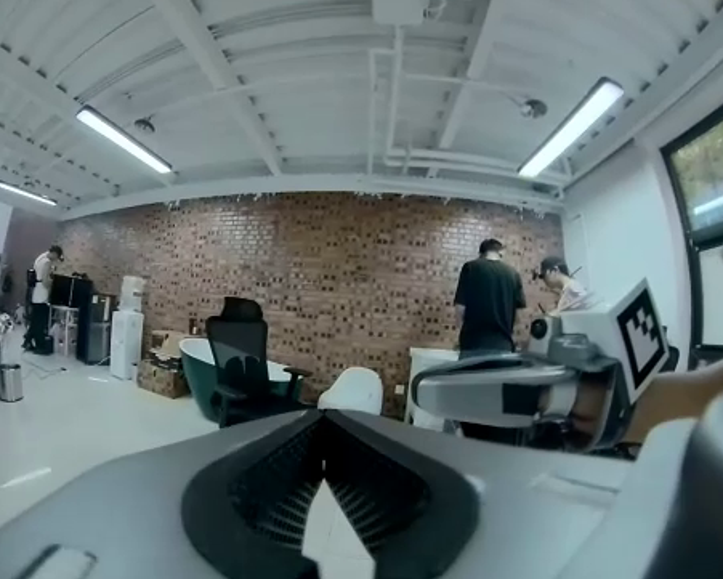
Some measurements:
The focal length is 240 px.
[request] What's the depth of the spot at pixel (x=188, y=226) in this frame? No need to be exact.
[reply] 2.56 m.
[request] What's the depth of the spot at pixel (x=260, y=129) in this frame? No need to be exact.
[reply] 1.96 m.
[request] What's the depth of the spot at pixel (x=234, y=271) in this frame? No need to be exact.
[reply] 2.49 m.
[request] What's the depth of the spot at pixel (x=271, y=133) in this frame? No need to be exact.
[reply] 2.18 m.
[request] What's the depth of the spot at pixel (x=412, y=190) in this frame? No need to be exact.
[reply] 2.53 m.
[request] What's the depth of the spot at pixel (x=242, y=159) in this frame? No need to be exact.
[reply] 2.56 m.
